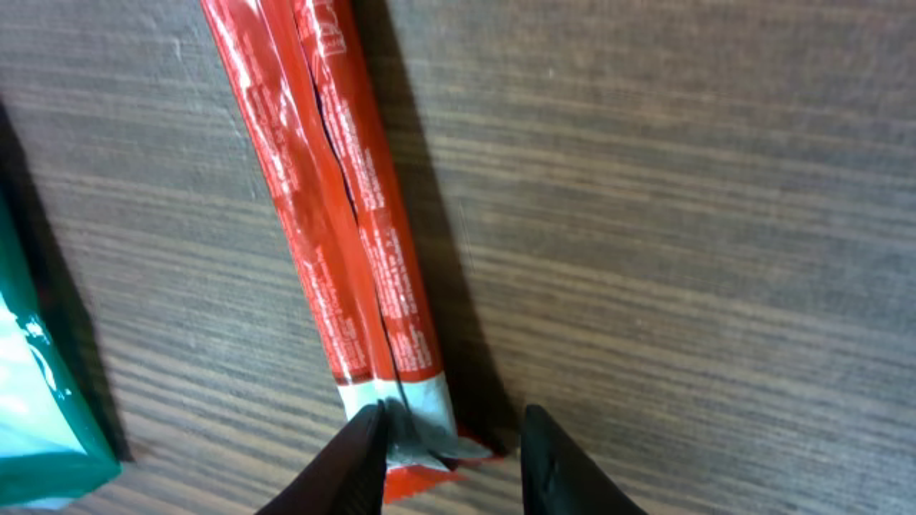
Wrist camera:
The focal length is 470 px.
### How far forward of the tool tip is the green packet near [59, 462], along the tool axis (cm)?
2.5

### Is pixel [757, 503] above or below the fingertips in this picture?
below

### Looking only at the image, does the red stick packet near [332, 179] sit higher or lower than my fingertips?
higher

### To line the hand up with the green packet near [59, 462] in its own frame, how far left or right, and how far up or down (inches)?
left 4.6 / down 1.6

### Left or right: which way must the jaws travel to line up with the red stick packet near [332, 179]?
left

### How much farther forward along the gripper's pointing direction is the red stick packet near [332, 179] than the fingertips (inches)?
0.7

